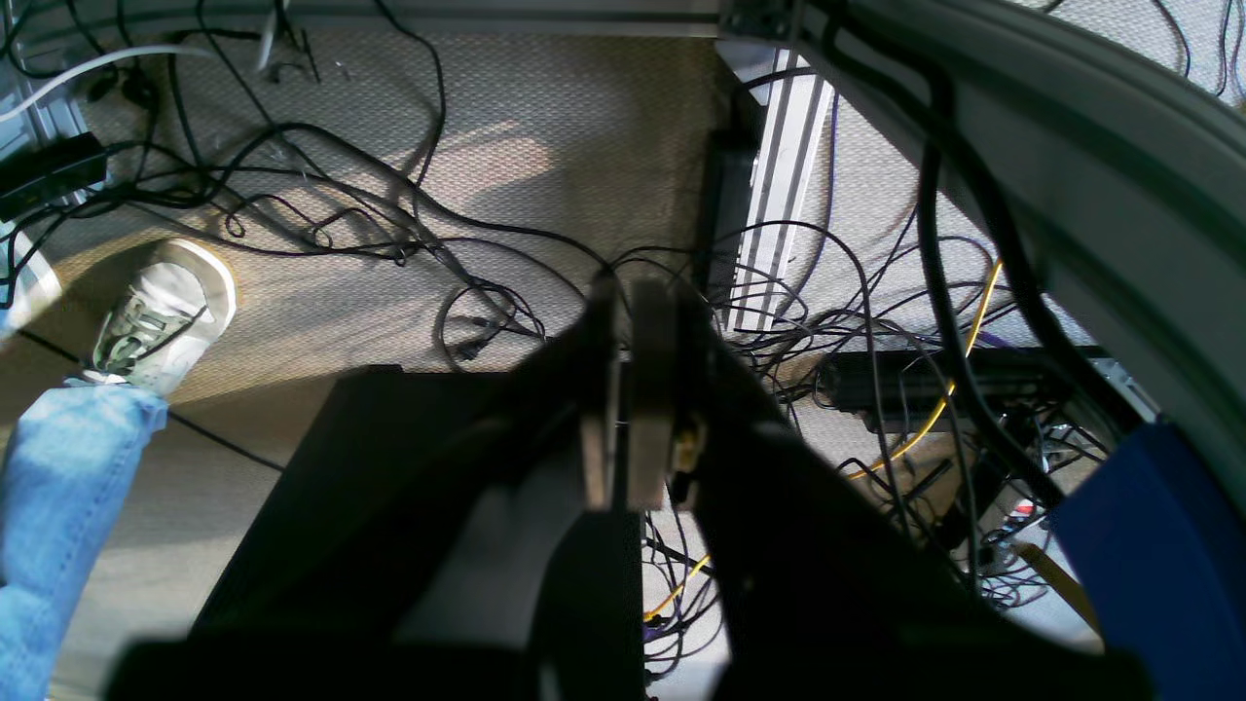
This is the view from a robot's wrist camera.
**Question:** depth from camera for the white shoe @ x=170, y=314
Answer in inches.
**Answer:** It's 25.7 inches away.

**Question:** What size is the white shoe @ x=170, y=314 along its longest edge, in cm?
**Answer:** About 18.9 centimetres.

